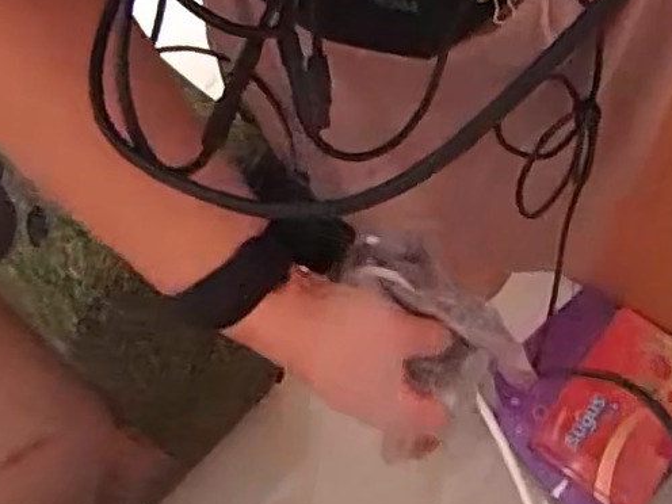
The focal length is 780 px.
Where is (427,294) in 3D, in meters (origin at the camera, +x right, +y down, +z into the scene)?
(0.051, 0.022, 0.430)

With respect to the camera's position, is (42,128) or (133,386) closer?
(42,128)

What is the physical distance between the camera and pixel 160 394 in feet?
2.878

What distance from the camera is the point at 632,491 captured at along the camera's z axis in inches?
42.26

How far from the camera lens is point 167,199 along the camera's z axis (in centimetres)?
38.8

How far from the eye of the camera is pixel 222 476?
151.9 centimetres

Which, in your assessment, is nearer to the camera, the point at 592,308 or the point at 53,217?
the point at 53,217

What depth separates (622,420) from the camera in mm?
1109

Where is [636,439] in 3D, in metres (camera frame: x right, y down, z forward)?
(0.425, 0.263, 1.096)

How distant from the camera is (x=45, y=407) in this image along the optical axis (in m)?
0.792

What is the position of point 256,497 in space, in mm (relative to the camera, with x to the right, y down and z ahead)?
(-138, 448, 1536)

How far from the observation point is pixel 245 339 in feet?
1.306

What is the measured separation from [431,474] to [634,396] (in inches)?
24.59

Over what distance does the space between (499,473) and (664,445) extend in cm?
60.0

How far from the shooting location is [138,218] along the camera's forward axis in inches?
15.26

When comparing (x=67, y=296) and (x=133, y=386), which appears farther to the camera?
(x=133, y=386)

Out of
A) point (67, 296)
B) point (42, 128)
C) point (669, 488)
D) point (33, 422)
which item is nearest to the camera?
point (42, 128)

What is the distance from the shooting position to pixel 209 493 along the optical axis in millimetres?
1490

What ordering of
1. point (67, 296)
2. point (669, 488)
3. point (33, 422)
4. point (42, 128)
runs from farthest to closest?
point (669, 488), point (33, 422), point (67, 296), point (42, 128)

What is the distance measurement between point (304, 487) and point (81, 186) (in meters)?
1.298

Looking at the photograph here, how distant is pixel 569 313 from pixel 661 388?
16.8cm

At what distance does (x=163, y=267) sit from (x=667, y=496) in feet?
3.034

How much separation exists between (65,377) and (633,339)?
2.565ft
